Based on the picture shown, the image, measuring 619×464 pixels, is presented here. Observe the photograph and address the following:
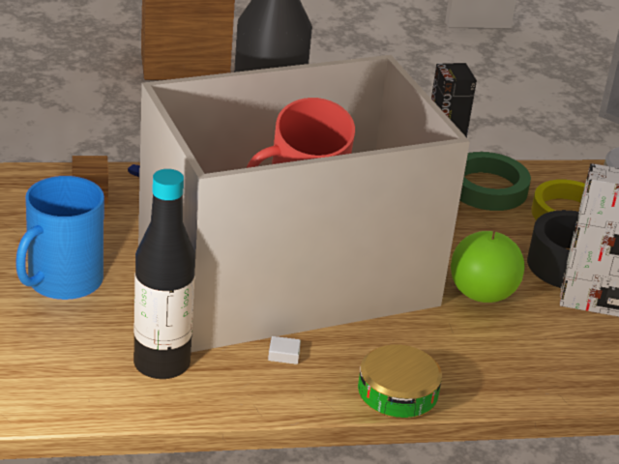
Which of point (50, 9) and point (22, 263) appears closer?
point (22, 263)

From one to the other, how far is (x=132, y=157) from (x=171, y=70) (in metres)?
0.37

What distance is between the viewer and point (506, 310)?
5.295 feet

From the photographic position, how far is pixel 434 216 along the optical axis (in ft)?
5.01

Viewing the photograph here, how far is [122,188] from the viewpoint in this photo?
69.04 inches

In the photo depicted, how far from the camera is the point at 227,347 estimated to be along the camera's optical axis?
151.7cm

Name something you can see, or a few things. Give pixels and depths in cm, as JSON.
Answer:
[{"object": "bottle", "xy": [164, 284], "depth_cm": 139.5}]

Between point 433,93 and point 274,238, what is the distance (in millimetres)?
369

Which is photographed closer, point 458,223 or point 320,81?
point 320,81

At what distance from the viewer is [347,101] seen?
5.382 ft

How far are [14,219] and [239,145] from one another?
292mm

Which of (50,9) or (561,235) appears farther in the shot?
(50,9)

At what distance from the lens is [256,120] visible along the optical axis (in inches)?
63.22

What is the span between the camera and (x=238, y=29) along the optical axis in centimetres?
163.6

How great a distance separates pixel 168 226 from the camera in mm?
1373

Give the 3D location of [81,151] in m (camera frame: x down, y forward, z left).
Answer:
(-0.180, 3.127, 0.506)

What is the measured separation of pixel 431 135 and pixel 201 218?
29.6cm

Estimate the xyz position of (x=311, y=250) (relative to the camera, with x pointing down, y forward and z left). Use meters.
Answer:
(0.020, 1.489, -0.003)
